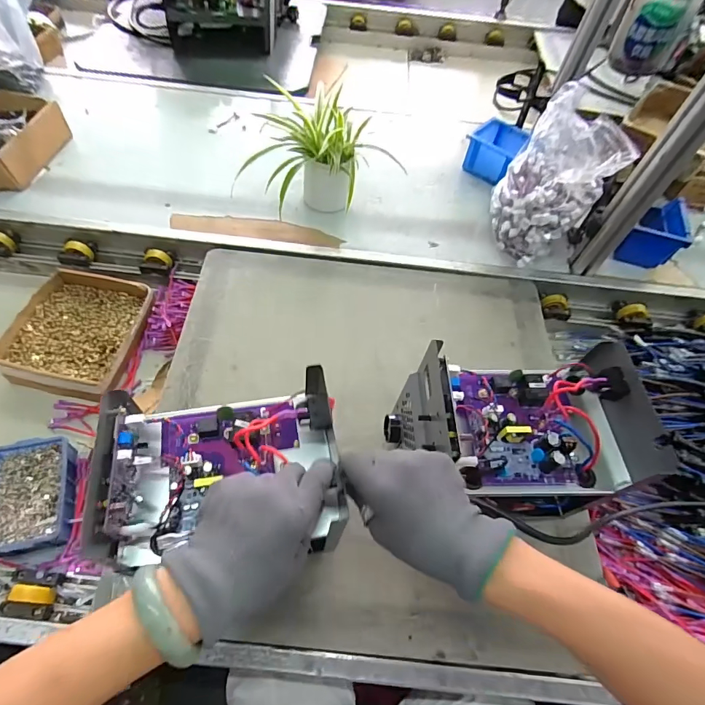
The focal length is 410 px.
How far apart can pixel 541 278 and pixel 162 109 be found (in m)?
0.91

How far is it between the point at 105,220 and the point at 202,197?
18.5 cm

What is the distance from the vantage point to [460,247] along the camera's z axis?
816 mm

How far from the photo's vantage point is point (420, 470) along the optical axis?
0.31 meters

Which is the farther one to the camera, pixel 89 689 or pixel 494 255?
pixel 494 255

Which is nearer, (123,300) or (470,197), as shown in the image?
(123,300)

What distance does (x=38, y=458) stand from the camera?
533mm

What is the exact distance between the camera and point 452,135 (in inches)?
40.42

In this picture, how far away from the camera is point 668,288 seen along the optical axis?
0.79 m

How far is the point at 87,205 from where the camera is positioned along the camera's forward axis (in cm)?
75.9

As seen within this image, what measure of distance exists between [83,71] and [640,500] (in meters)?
1.47

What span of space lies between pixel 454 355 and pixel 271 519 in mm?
447

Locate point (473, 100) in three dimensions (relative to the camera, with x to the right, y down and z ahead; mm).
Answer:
(353, -740, 1341)

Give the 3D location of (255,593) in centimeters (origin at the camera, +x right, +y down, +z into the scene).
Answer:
(-6.5, 16.2, 25.7)

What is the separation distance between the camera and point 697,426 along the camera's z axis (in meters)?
0.68

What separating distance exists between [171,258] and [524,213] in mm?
625

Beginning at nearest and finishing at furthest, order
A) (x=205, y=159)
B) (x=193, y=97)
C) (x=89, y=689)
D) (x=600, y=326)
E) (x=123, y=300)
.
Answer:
(x=89, y=689), (x=123, y=300), (x=600, y=326), (x=205, y=159), (x=193, y=97)

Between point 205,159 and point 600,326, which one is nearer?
point 600,326

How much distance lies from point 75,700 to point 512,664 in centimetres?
42.6

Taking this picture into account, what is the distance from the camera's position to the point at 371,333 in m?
0.66

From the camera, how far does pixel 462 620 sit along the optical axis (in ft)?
1.48

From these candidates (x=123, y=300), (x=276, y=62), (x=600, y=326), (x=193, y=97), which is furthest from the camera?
(x=276, y=62)

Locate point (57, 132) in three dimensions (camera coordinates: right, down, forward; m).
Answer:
(-0.602, -0.441, 0.841)
